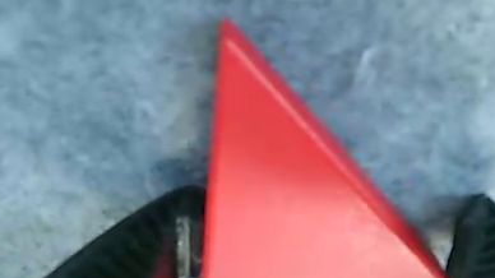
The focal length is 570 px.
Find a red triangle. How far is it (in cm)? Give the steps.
Pixel: (314, 263)
Opposite edges: (207, 209), (407, 225)
Apparent size = √((407 − 207)² + (225 − 209)²) = 201 px
True size ≈ 3.8 cm
Distance = focal length × true size ÷ apparent size = 570 × 3.8 ÷ 201 = 10.8 cm
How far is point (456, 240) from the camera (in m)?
0.106
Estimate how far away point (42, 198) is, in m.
0.118
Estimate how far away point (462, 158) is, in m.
0.111
